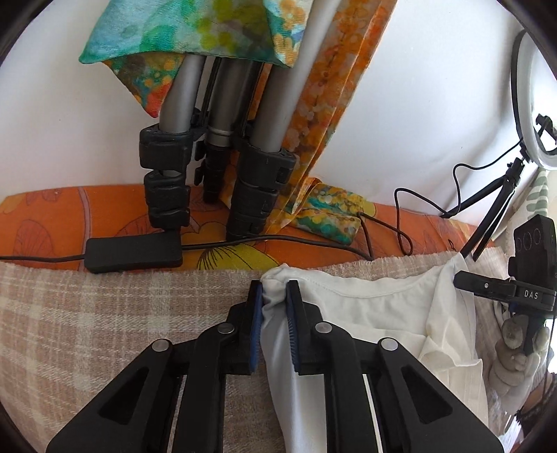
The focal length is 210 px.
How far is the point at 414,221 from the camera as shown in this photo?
254 mm

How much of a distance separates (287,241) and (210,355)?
107 mm

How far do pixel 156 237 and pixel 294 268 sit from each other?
0.09 m

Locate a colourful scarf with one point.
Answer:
(195, 31)

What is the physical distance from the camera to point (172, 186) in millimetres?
99

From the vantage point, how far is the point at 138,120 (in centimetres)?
11.3

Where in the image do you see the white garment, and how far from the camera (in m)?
(366, 320), 0.127 m

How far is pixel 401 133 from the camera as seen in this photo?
16.2cm

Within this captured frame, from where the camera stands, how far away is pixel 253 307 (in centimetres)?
9.4

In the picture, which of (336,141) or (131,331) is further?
(336,141)

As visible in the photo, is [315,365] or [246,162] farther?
[246,162]

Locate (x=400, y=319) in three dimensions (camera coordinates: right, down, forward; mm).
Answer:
(94, 66, 129)

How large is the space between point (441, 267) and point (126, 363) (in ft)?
0.91

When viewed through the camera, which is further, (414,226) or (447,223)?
(447,223)

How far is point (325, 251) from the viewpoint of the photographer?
0.16m

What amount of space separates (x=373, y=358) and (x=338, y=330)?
18 millimetres

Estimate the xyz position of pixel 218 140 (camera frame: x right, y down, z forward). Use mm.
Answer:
(-27, -44, 95)

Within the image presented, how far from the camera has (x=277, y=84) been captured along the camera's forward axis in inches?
2.73

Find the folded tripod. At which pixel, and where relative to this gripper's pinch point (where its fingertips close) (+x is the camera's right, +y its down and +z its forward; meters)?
[216, 146], offset (-0.029, -0.077, -0.031)

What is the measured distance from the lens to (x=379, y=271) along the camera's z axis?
6.33 inches
